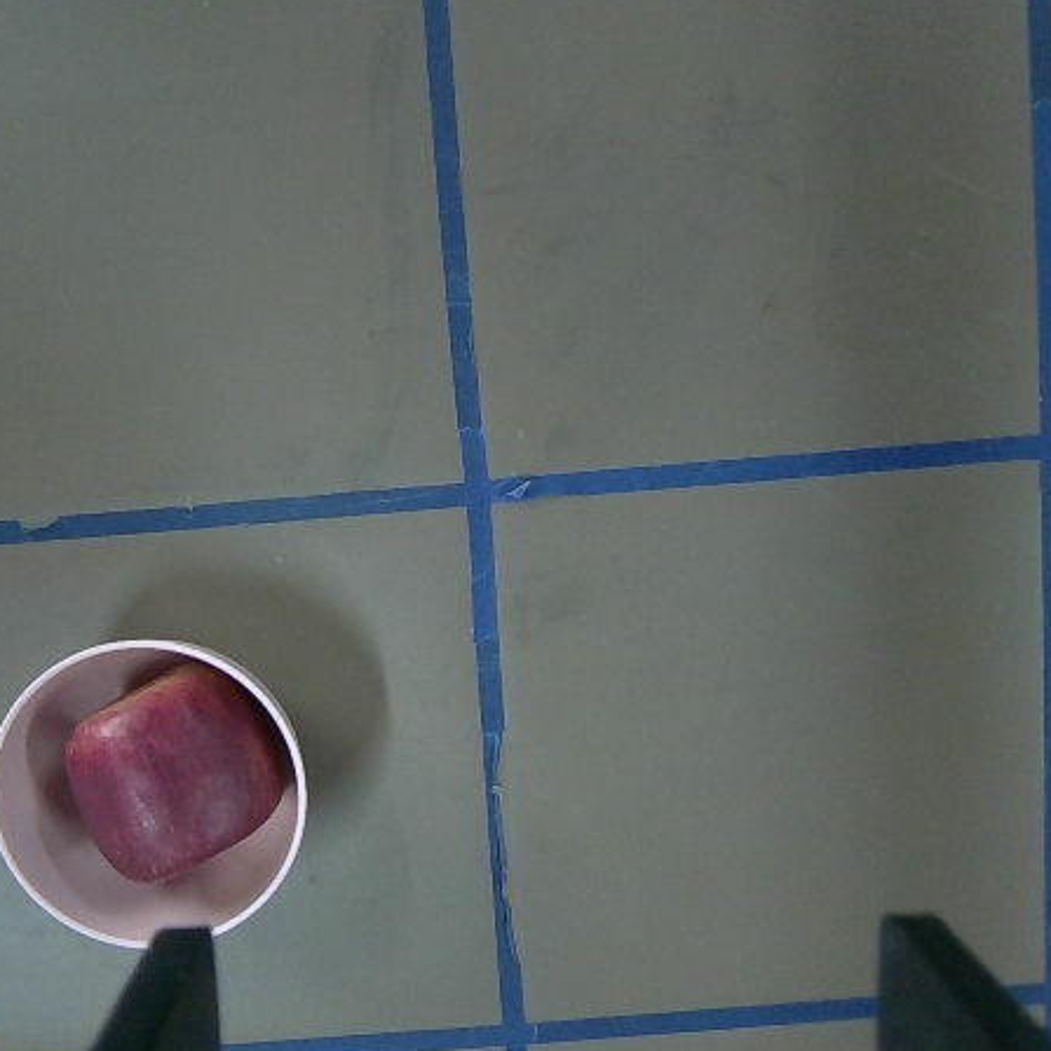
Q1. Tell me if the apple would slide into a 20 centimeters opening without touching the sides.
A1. yes

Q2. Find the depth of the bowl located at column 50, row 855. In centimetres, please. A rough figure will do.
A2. about 42 centimeters

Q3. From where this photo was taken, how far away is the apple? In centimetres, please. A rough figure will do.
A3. about 39 centimeters

